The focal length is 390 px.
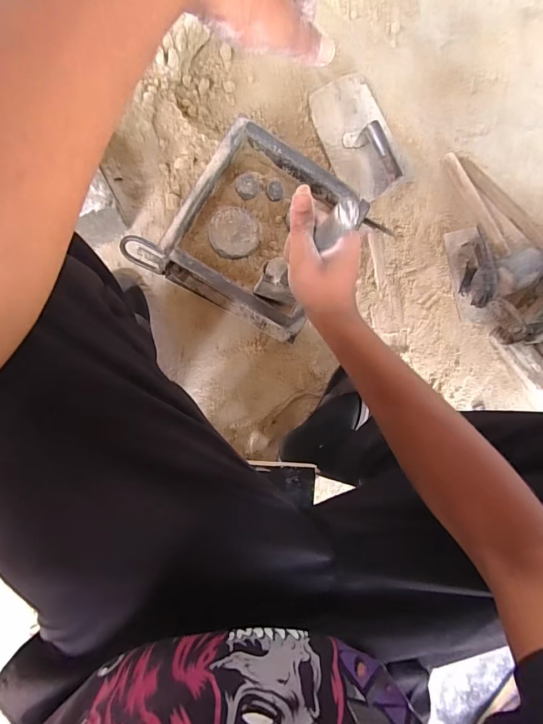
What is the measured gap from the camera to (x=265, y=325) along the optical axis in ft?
2.195

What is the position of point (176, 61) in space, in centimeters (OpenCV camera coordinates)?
(-15.3, -48.4, 62.0)

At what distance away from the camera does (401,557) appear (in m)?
0.401

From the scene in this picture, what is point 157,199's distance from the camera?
654 millimetres

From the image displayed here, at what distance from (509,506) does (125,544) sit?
11.19 inches

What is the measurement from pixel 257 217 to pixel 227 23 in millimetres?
393

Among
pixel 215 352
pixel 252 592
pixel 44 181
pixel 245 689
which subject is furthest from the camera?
pixel 215 352

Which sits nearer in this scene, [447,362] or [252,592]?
[252,592]

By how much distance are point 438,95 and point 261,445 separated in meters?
0.749

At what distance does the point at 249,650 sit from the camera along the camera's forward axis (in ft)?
0.817

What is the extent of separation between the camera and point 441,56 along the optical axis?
2.491 feet

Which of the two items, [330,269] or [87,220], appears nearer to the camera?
[330,269]

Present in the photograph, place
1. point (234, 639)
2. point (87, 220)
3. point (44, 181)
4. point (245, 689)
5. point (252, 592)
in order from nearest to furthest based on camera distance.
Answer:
1. point (44, 181)
2. point (245, 689)
3. point (234, 639)
4. point (252, 592)
5. point (87, 220)

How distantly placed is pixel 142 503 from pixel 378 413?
0.215 meters

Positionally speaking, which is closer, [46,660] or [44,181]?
[44,181]

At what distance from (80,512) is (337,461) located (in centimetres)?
37.0

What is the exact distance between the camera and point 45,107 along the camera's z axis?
0.449 ft

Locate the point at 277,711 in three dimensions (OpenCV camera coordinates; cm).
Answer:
(0.4, 20.7, 22.9)

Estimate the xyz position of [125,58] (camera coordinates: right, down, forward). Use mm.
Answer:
(-59, -122, 155)

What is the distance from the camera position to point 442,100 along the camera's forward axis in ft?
2.453

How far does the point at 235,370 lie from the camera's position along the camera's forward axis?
26.86 inches

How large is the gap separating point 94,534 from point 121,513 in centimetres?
2.3

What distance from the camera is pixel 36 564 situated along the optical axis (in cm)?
27.3
